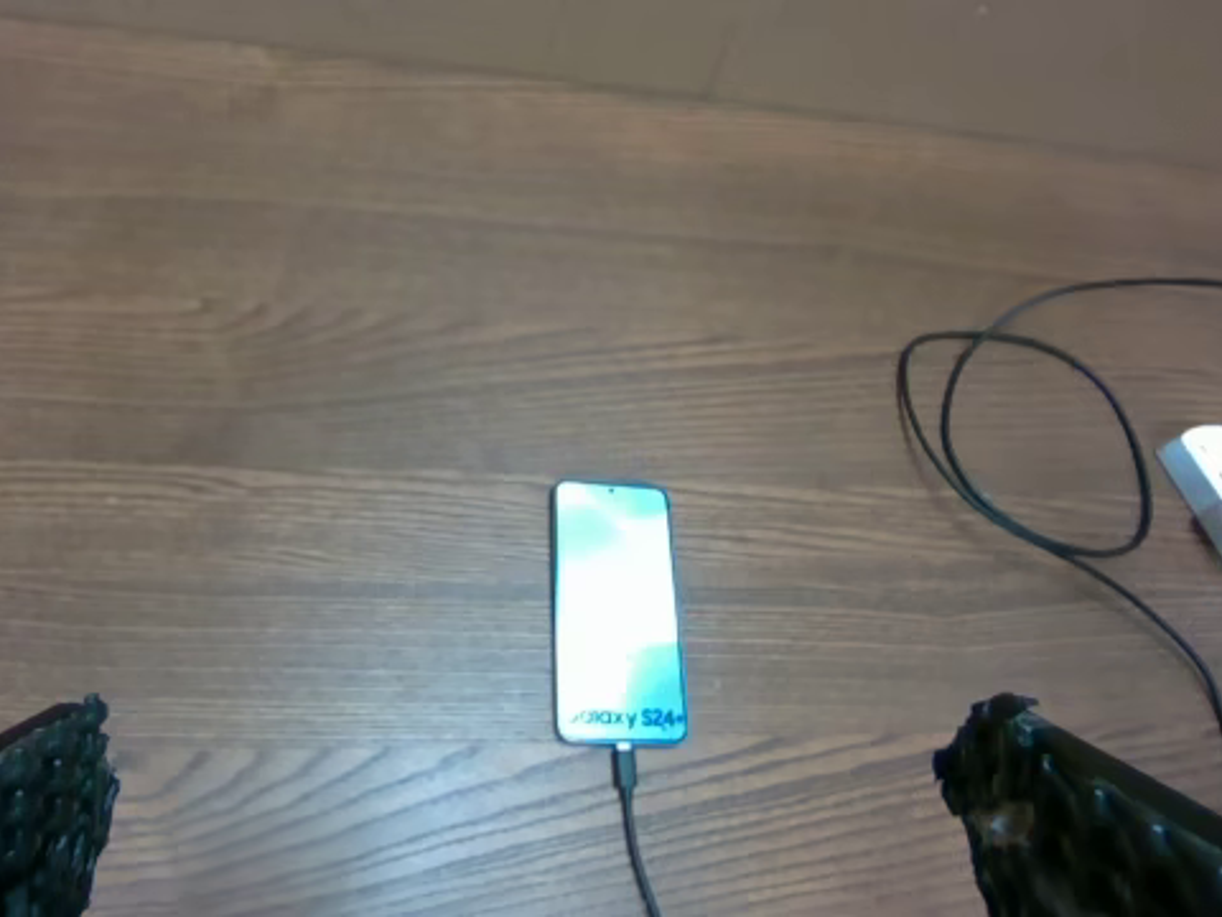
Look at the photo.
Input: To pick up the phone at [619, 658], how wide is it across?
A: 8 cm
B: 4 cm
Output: A
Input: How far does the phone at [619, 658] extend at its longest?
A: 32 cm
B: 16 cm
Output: B
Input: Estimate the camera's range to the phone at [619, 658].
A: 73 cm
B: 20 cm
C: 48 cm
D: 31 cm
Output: C
